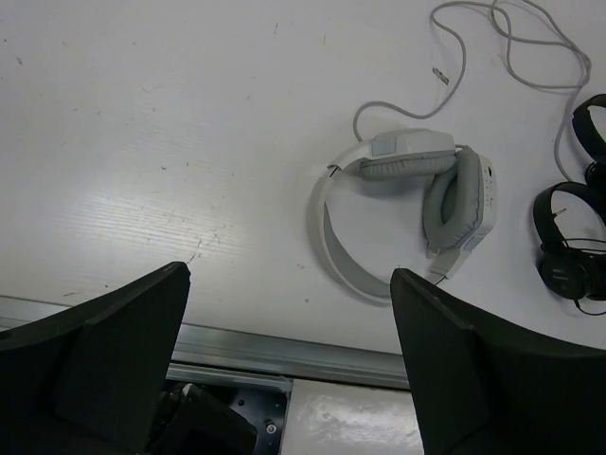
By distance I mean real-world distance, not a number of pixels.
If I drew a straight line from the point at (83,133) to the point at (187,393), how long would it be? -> 29.8 centimeters
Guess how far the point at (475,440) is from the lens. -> 8.0 centimeters
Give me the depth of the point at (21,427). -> 6.6 centimeters
